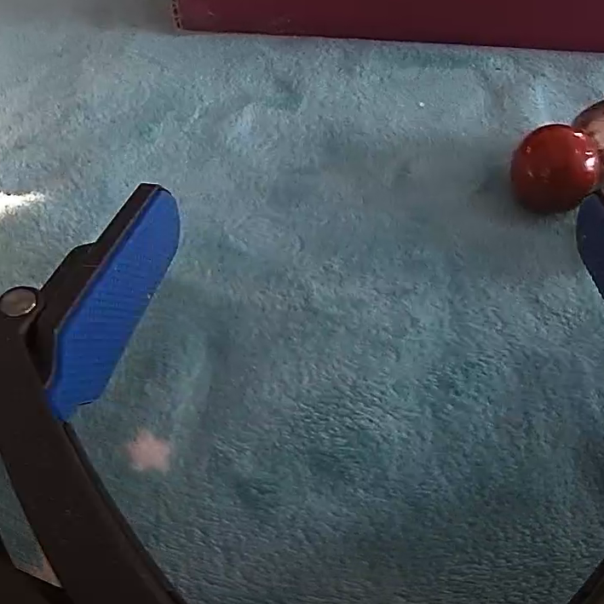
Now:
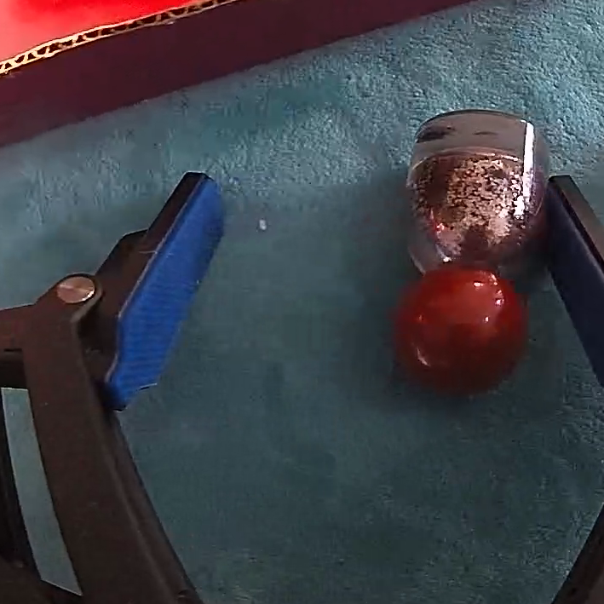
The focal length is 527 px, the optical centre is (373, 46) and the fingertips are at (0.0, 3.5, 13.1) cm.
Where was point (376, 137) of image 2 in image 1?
[500, 87]
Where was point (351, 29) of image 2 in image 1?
[494, 39]
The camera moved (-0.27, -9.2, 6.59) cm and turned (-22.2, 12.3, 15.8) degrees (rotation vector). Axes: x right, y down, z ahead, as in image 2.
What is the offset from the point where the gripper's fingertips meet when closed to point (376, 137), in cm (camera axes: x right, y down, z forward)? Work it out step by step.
Same point in image 1: (500, 87)
Lens distortion: small
With the camera's turn undone = (500, 87) rotated by (22.2, -12.3, -15.8) degrees = (366, -141)
Parallax in y = -141 - 137 = -278 px
Pixels from centre = -141 - 46 = -187 px
Depth = (focal length · move down - pixels from centre · move ahead) / parallax = (527 · (-9.2) - (-187) · 6.59) / (-278) = (-4848.4 - (-1232.33)) / (-278) = -3616.07 / (-278) = 13.0 cm
Right of the camera = (x - centre x) · depth / focal length = (376 - 373) · 13.0 / 527 = 0.1 cm
Down from the camera = (y - centre y) · depth / focal length = (137 - 46) · 13.0 / 527 = 2.2 cm
Offset = (right, down, depth) - fingertips = (0.1, 2.2, 13.0) - (0.0, 3.5, 13.1) = (0.1, -1.3, -0.1) cm
Between the fingers? maybe
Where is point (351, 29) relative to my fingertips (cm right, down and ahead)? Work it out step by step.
Same point in image 1: (494, 39)
Lens distortion: small
With the camera's turn undone = (494, 39) rotated by (22.2, -12.3, -15.8) degrees = (348, -193)
Parallax in y = -193 - 29 = -222 px
Pixels from centre = -193 - 46 = -239 px
Depth = (focal length · move down - pixels from centre · move ahead) / parallax = (527 · (-9.2) - (-239) · 6.59) / (-222) = (-4848.4 - (-1575.01)) / (-222) = -3273.39 / (-222) = 14.7 cm
Right of the camera = (x - centre x) · depth / focal length = (351 - 373) · 14.7 / 527 = -0.6 cm
Down from the camera = (y - centre y) · depth / focal length = (29 - 46) · 14.7 / 527 = -0.5 cm
Offset = (right, down, depth) - fingertips = (-0.6, -0.5, 14.7) - (0.0, 3.5, 13.1) = (-0.6, -4.0, 1.6) cm
Between the fingers? no
